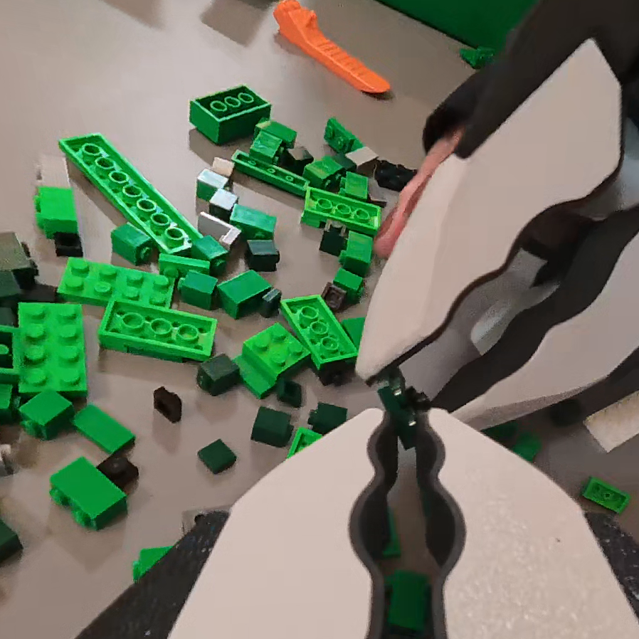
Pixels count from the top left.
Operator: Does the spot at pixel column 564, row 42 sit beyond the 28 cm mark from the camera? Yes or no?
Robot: No
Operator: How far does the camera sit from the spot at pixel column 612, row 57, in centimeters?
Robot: 14.3 cm
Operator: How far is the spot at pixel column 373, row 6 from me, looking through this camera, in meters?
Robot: 0.427 m
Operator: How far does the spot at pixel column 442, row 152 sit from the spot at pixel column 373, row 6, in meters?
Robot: 0.288 m
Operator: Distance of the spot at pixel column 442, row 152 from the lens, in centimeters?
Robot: 17.8 cm
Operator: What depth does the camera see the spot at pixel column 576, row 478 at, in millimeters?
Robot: 192 mm
